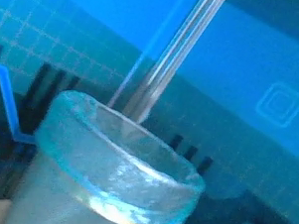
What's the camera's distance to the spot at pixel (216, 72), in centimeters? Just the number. 87.0
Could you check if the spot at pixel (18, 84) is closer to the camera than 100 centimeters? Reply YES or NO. YES
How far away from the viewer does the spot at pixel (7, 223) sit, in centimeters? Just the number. 56.9
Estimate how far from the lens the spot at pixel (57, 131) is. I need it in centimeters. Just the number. 51.8
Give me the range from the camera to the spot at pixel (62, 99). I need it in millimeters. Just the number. 539
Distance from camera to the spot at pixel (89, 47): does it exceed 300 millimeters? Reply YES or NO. YES
